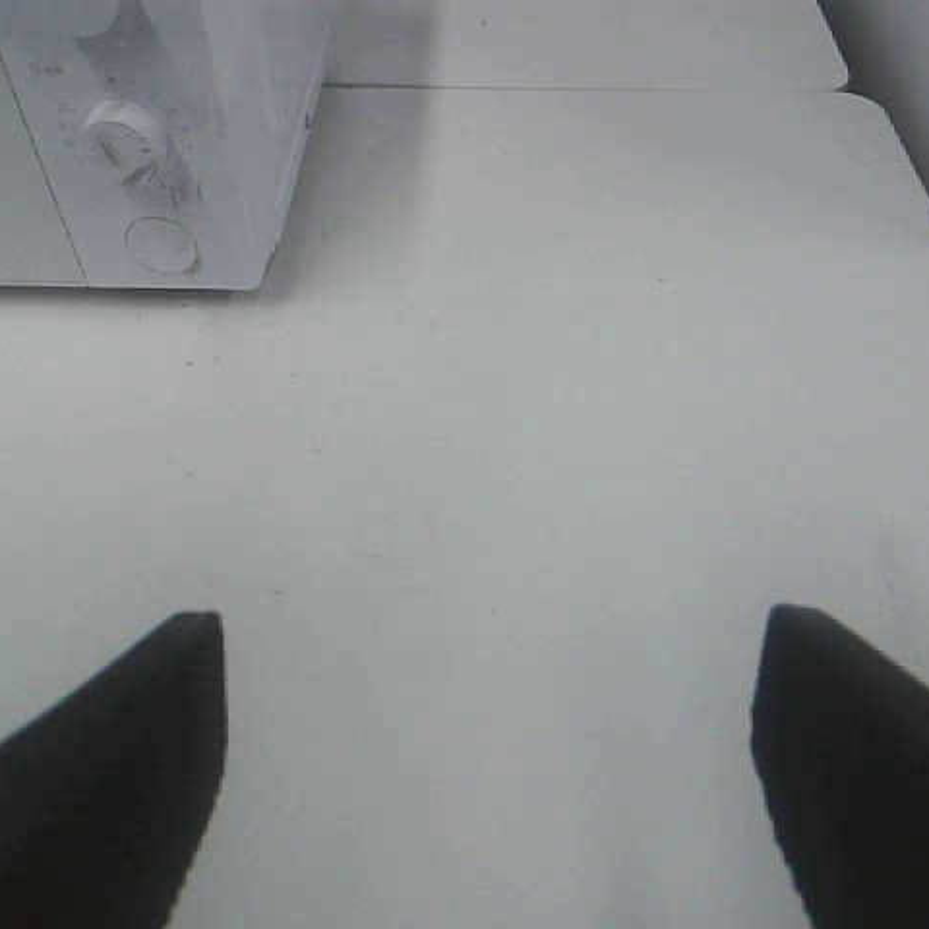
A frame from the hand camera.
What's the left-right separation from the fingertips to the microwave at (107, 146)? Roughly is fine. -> 17 centimetres to the left, roughly.
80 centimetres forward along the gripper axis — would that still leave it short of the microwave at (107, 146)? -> no
